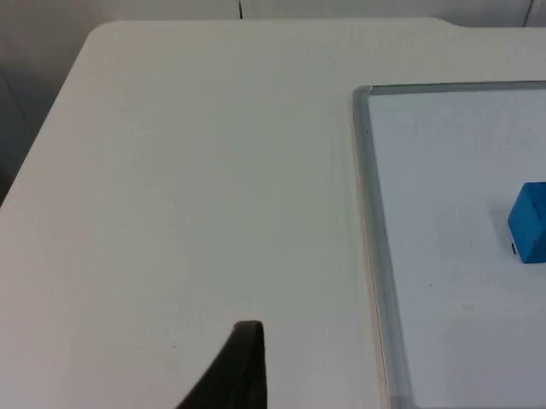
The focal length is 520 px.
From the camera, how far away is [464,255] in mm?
460

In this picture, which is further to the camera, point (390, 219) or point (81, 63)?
point (81, 63)

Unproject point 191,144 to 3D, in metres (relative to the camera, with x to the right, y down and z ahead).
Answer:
(-0.092, -0.075, 0.567)

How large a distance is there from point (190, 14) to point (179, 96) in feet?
0.578

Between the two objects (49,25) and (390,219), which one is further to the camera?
(49,25)

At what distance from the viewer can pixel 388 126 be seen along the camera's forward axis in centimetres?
57.5

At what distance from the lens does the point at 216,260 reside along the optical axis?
1.528 feet

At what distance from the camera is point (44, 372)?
0.400 meters

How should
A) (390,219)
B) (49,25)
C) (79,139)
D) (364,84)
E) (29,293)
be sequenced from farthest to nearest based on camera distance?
(49,25)
(364,84)
(79,139)
(390,219)
(29,293)

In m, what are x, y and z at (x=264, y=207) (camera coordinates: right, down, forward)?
(-0.012, -0.006, 0.505)

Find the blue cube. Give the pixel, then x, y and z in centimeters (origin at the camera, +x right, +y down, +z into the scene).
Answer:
(530, 221), at (20.7, 0.7, 43.1)

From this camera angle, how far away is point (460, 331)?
0.413m

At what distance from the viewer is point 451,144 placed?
55.2cm

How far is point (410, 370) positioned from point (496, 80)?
393 millimetres

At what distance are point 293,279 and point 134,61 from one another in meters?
0.388

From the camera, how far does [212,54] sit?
0.680m

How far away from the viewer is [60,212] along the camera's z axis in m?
0.506

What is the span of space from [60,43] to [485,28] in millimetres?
593
